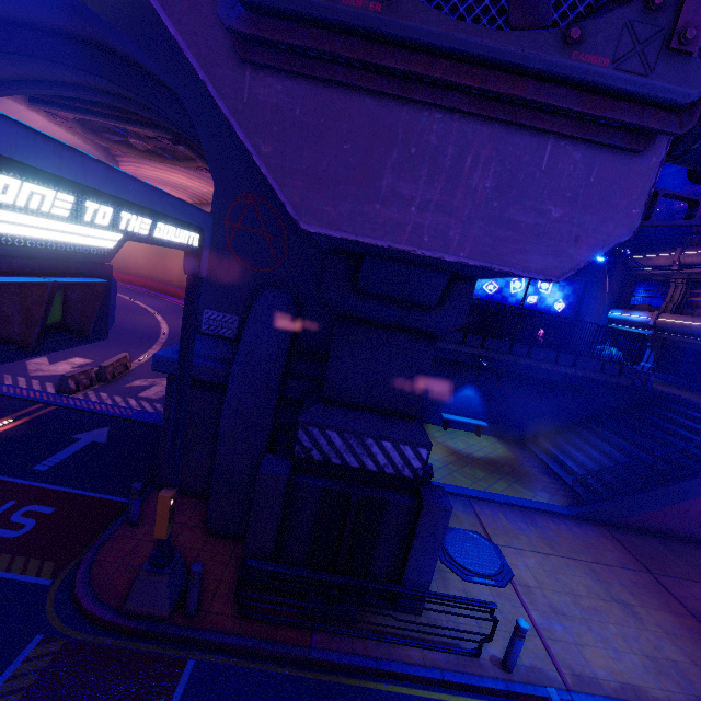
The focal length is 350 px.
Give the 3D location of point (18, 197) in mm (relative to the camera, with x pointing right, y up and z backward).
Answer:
(-2323, 1068, -2449)

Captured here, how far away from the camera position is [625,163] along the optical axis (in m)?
3.94

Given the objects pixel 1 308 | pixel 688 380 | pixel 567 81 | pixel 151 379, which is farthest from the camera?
pixel 688 380

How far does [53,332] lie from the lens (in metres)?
3.00

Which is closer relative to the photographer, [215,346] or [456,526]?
[215,346]

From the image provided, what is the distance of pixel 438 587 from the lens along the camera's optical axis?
27.8 ft

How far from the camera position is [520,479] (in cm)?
1479

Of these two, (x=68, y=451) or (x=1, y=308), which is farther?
(x=68, y=451)

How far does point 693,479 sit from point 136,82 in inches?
893

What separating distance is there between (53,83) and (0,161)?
15.5m

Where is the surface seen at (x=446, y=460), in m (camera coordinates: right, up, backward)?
(4.12, -4.73, -15.06)

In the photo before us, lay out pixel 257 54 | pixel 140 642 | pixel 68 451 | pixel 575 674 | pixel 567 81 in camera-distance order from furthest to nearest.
pixel 68 451 > pixel 575 674 > pixel 140 642 > pixel 257 54 > pixel 567 81

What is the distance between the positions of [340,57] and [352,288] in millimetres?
3998

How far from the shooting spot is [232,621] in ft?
21.9

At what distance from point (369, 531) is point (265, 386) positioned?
3.88 metres

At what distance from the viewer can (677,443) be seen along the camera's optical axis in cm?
1505

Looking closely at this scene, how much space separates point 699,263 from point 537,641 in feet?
91.2

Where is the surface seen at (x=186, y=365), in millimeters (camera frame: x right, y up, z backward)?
(-2741, -248, -5867)

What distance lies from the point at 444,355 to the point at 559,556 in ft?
32.2

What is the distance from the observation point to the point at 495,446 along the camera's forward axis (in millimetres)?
17797

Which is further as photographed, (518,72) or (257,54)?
(257,54)

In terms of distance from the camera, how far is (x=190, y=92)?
27.2ft

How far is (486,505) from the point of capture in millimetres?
12445
